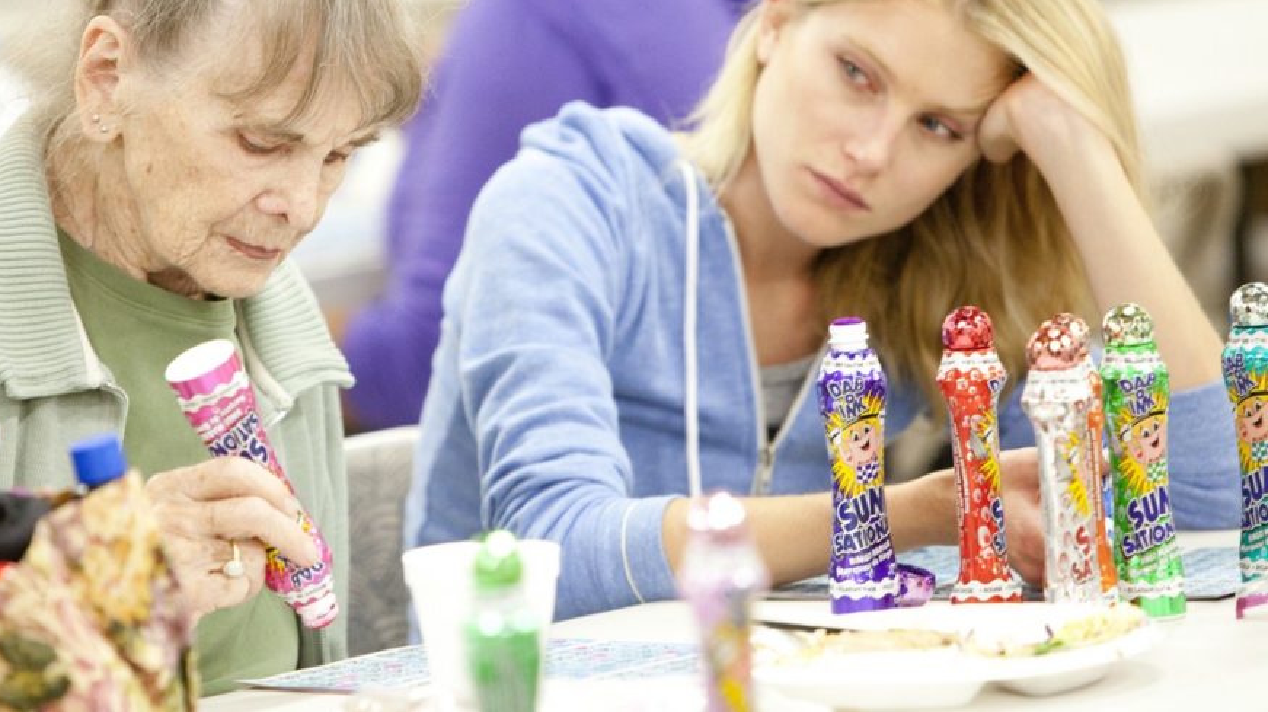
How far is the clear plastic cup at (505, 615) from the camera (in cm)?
357.0
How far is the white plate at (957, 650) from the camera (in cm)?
357.2
